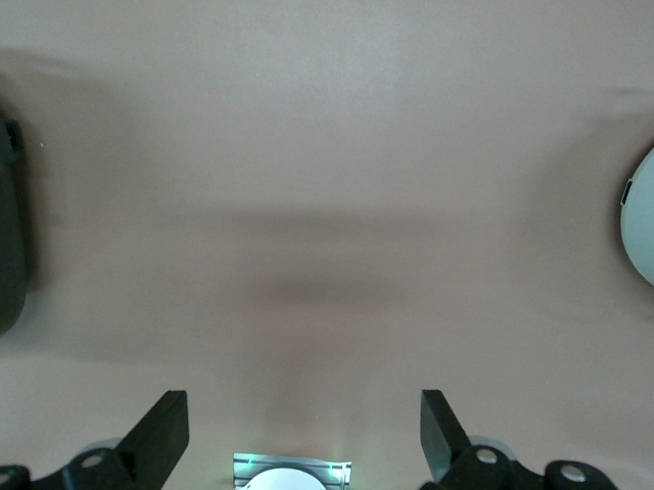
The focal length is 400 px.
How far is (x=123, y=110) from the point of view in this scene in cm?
48.8

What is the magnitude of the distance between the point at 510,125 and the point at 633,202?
0.185 metres

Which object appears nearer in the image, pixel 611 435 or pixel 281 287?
pixel 281 287

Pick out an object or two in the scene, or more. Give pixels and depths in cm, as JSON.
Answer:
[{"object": "black cooker", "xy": [9, 235], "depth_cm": 48.7}]

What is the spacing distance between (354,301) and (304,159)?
21.0 centimetres

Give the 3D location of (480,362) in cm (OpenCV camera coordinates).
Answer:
(22.9, 17.3, 59.9)

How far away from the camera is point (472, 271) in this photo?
1.805 feet

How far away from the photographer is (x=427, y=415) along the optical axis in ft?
0.459

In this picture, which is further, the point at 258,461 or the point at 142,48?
the point at 258,461

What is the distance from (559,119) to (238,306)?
1.605ft

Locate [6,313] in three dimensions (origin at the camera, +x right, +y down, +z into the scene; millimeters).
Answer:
(-418, 84, 508)

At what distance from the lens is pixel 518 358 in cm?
59.5

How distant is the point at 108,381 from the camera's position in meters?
0.621

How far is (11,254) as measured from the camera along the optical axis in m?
0.494

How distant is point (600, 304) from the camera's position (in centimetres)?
56.5

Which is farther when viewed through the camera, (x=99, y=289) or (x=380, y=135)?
(x=99, y=289)

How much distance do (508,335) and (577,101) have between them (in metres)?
0.327

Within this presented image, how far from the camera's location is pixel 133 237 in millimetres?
541
